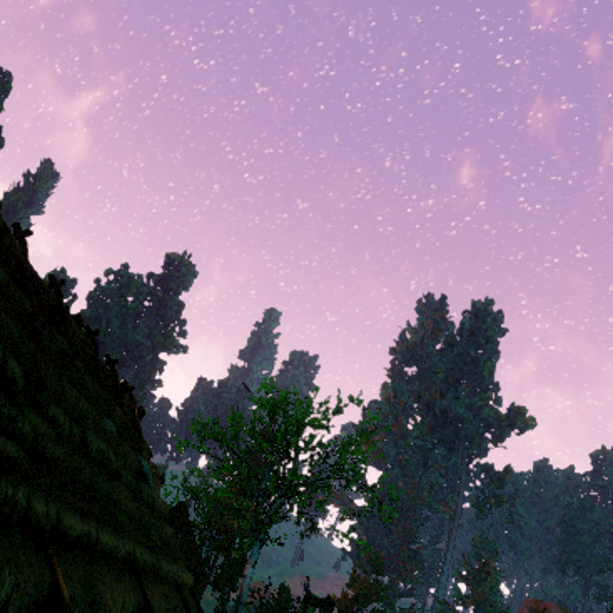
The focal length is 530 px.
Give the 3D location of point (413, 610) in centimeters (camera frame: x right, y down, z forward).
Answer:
(1399, 4291, 7863)

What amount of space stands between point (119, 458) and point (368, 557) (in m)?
55.4

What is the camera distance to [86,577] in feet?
21.7

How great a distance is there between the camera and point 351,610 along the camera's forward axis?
56.2m

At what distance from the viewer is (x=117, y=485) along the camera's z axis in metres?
9.99

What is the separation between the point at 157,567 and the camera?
415 inches

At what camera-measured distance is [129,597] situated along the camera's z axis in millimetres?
8174

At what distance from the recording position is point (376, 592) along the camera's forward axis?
5901 cm

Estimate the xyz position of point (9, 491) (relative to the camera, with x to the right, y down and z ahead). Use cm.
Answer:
(-297, 185, 491)

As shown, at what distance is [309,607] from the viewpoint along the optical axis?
25.5 metres

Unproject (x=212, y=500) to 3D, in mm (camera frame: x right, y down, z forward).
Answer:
(-9889, 19516, 52821)

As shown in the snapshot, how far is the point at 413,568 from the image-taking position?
8069 cm

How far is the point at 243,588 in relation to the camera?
102 feet
